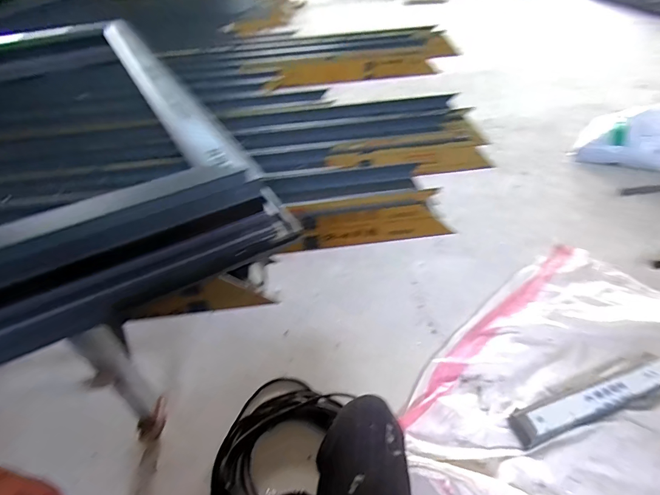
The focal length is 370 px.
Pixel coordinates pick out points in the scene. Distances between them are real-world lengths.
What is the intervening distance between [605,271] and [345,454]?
4.273 ft

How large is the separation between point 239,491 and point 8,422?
20.86 inches

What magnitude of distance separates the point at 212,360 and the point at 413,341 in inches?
25.83

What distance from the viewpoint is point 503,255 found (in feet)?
4.857

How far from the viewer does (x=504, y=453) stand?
0.956 metres

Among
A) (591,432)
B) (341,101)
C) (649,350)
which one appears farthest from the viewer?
(649,350)

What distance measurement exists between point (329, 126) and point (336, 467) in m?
0.537

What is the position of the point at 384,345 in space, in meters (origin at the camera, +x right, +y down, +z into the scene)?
(0.180, 0.325, 1.232)

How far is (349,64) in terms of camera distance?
1005 mm

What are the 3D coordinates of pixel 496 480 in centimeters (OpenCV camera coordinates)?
(39.5, 55.0, 88.9)

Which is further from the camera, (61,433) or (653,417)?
(653,417)

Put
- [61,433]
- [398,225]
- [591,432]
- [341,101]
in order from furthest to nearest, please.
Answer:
[591,432] → [61,433] → [341,101] → [398,225]

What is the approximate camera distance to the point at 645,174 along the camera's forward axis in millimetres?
1801

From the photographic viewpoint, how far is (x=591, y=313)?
1256 millimetres

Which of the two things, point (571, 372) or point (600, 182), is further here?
point (600, 182)

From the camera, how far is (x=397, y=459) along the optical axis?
1.756ft

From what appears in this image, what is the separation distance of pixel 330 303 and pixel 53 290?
1.054 metres

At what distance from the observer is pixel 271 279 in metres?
1.352

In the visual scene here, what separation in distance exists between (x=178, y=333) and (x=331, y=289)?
1.771 feet

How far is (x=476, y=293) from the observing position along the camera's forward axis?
1.367 metres

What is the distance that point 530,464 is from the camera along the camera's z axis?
92.4 cm

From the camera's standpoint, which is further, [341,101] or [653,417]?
[653,417]

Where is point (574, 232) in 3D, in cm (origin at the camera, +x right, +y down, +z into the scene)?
(98.2, -6.2, 150.9)
